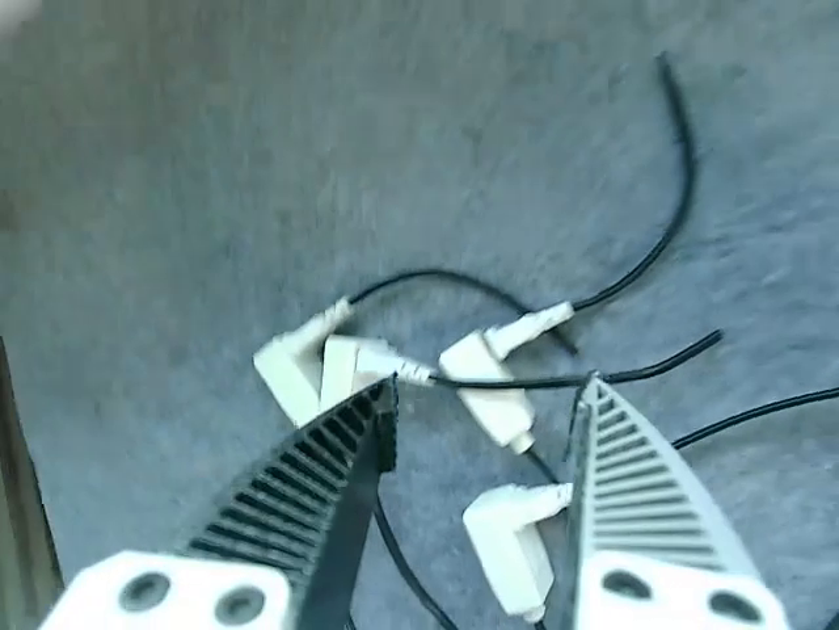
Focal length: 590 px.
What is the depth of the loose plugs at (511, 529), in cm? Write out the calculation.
Actual size ~ 5.1 cm
Edge pixels: (497, 599), (521, 486)
Size in the image = sqrt((521 - 497)**2 + (599 - 486)**2) = 116 px
Depth = focal length * actual size / size in the image = 590 * 5.1 / 116 = 25.9 cm
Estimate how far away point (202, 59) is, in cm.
33.4
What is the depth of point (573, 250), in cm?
26.5
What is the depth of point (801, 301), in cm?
23.3
